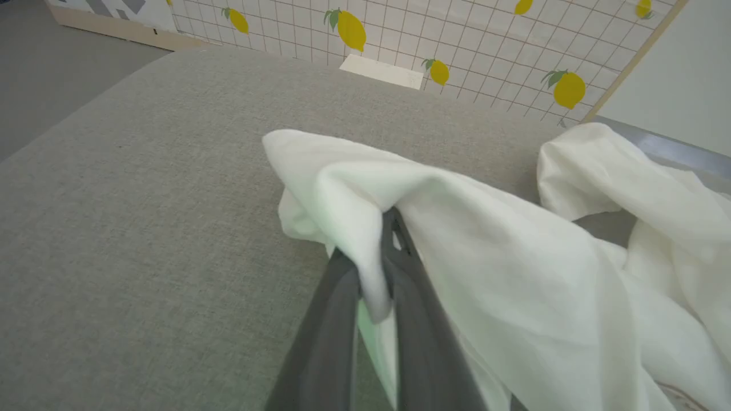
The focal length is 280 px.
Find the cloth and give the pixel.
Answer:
[457, 228]

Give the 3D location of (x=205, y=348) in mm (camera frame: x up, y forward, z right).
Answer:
(-72, 128, -74)

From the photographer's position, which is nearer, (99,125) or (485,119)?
(99,125)

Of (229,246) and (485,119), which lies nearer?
(229,246)

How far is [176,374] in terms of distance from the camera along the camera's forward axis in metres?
0.121

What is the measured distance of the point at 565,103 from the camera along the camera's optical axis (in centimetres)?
74.3

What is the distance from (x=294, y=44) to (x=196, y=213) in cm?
79.7

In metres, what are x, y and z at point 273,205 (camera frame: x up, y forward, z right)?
(-0.006, 0.176, -0.058)

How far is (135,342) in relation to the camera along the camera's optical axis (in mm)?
126

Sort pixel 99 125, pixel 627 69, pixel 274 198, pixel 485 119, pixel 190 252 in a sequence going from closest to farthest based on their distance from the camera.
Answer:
pixel 190 252 → pixel 274 198 → pixel 99 125 → pixel 485 119 → pixel 627 69

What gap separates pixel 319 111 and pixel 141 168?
0.142 meters

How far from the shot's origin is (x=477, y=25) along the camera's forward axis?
0.665 metres

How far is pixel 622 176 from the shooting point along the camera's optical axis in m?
0.169

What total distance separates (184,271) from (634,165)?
27.4 cm

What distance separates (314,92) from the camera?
0.272 m

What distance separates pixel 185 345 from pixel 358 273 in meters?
0.109

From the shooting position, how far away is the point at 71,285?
0.138 metres

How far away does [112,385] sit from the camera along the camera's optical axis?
11.6 centimetres
